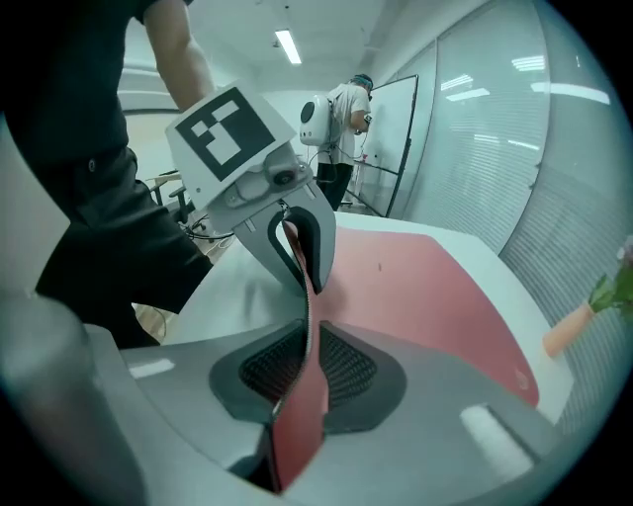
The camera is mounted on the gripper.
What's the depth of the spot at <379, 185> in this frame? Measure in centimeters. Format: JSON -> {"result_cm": 198.0}
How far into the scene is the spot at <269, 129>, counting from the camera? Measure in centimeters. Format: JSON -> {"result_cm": 8.8}
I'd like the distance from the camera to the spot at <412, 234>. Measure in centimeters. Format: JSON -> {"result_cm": 34.2}
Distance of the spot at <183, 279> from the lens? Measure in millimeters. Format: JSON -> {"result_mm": 245}
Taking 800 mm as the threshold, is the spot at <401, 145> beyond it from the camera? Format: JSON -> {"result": true}
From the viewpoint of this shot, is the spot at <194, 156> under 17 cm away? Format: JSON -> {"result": true}
